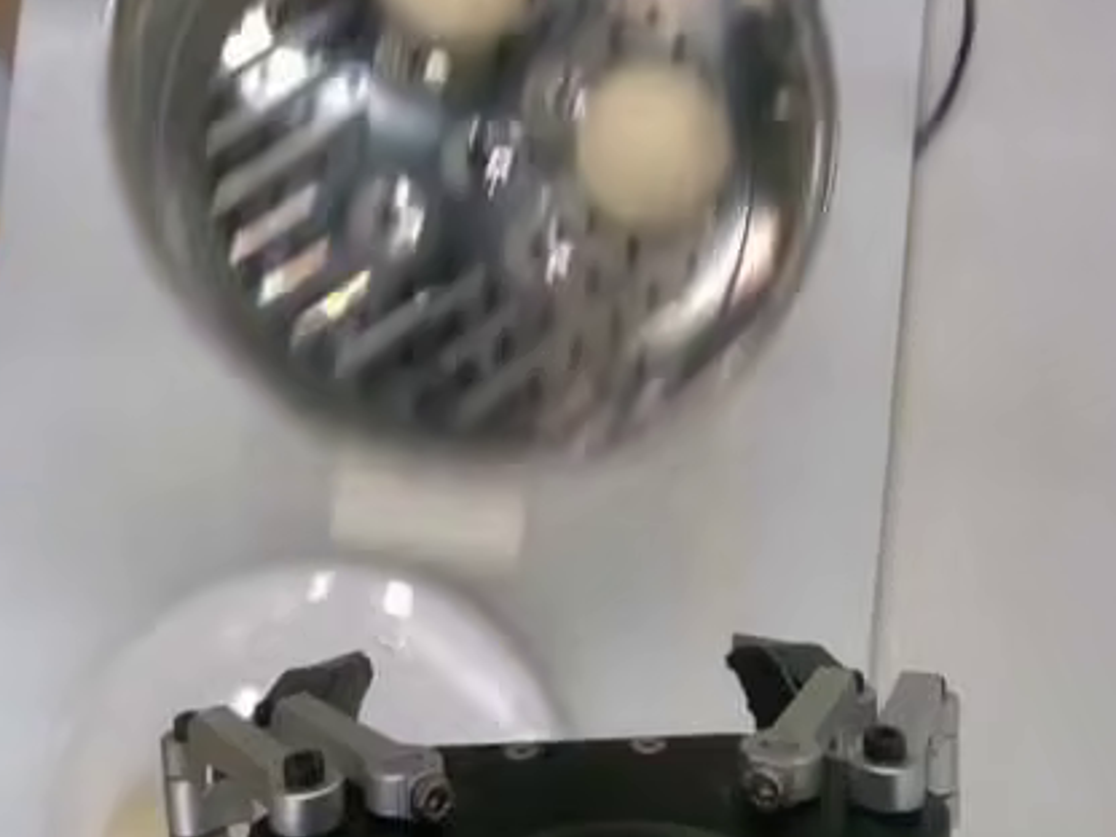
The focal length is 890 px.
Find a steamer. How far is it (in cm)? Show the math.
Position in the image: (446, 352)
Endpoints: (135, 203), (824, 203)
Size in the image = 824 - 135 = 689 px
True size ≈ 29.2 cm
Distance from the camera = focal length · true size / size in the image = 890 · 29.2 / 689 = 37.7 cm
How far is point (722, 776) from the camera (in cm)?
15.4
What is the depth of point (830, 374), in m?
0.614
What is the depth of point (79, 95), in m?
0.527
